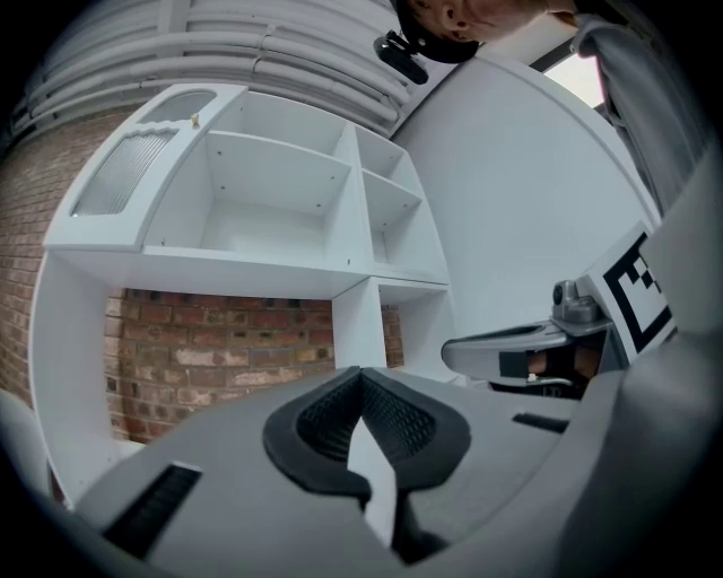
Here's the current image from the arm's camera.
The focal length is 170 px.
* **farther object (pixel 314,371 | pixel 362,175):** pixel 314,371
* **sensor-to-pixel 507,215 distance (m):** 0.582
* **farther from camera (pixel 372,194 vs pixel 272,140):** pixel 372,194
* **camera-to-pixel 311,192 distance (m):** 0.490
